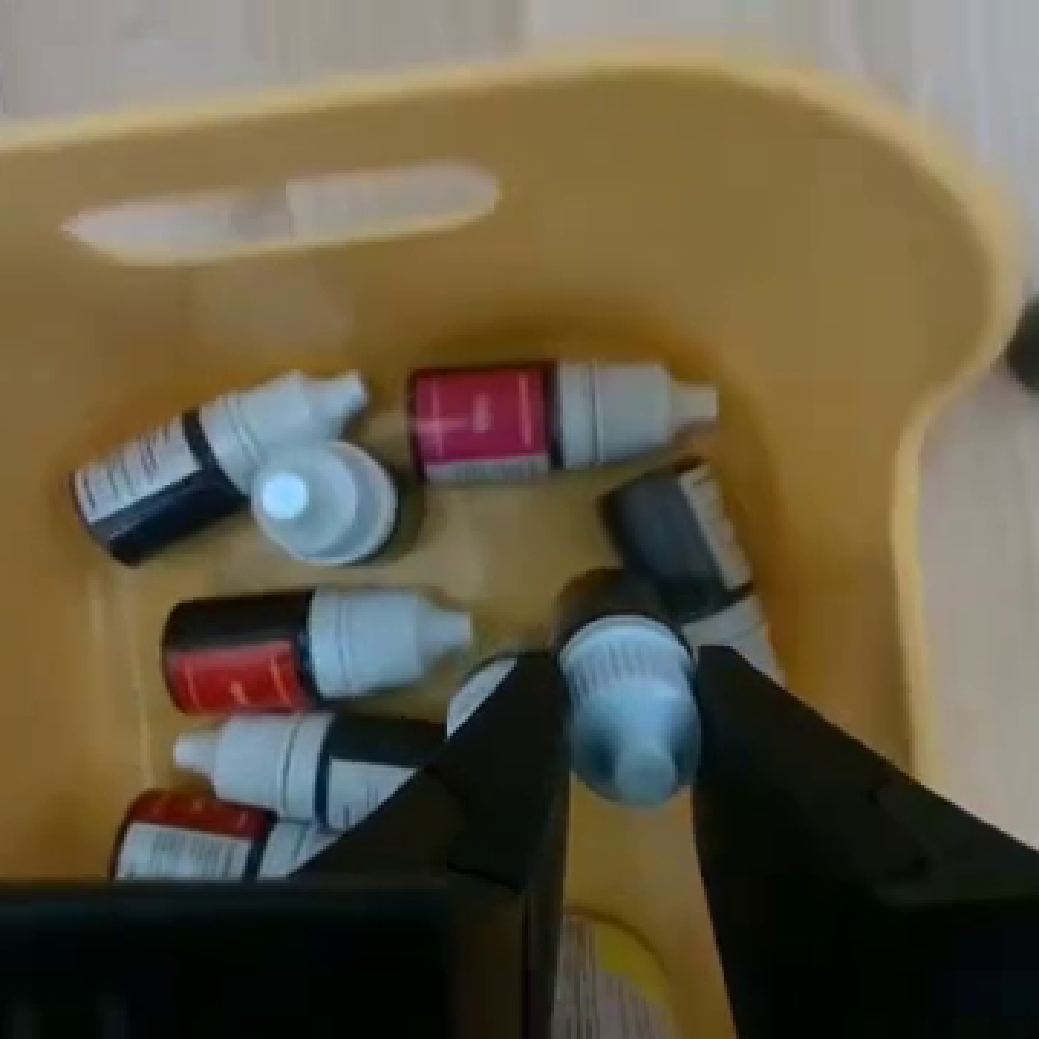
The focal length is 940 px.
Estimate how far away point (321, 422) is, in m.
0.151
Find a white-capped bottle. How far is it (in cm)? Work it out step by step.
Location: (171, 480)
Opposite edges: (88, 524), (363, 383)
Size in the image = √((363 - 88)² + (524 - 383)²) = 309 px
True size ≈ 4.8 cm
Distance from the camera = focal length · true size / size in the image = 940 · 4.8 / 309 = 14.6 cm
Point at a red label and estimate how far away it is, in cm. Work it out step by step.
Location: (223, 679)
Opposite edges: (168, 676), (298, 676)
Size in the image = 298 - 168 = 130 px
True size ≈ 2.1 cm
Distance from the camera = focal length · true size / size in the image = 940 · 2.1 / 130 = 15.2 cm
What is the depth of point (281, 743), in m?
0.147
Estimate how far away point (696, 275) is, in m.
0.129
